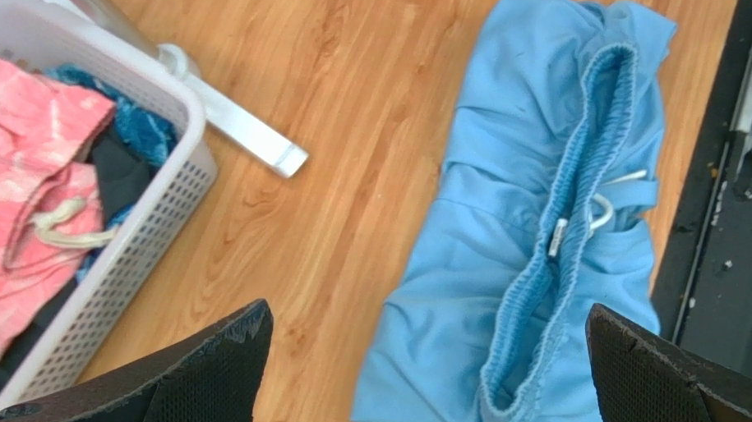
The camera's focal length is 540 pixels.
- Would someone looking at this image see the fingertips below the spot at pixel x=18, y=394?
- No.
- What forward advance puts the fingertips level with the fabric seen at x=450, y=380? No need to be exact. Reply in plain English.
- The fabric seen at x=450, y=380: 101 mm.
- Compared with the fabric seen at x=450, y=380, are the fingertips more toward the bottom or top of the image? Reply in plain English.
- The fingertips are nearer the top of the image than the fabric seen at x=450, y=380.
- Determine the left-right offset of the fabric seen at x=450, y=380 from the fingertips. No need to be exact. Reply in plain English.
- 15 mm right.
